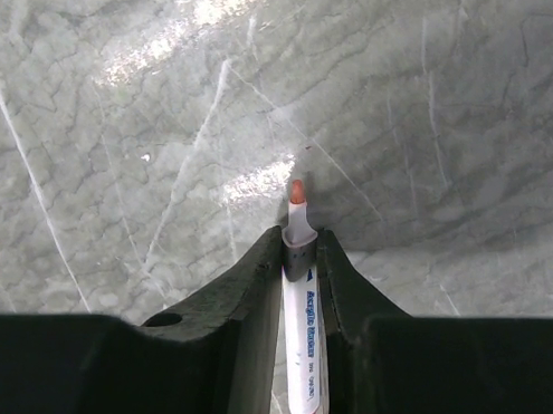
what is distance of the point at [156, 136] to the camera
Reply in plain English.
=> It's roughly 14.7 centimeters from the lens.
Tell me how far it is between the white pen at [308, 345] and the point at [533, 300]. Reply in plain English.
=> It's about 8.2 centimeters.
So how far away from us is the white pen at [308, 345] in this picture? Reply in plain English.
=> I'd say 16.9 centimeters.
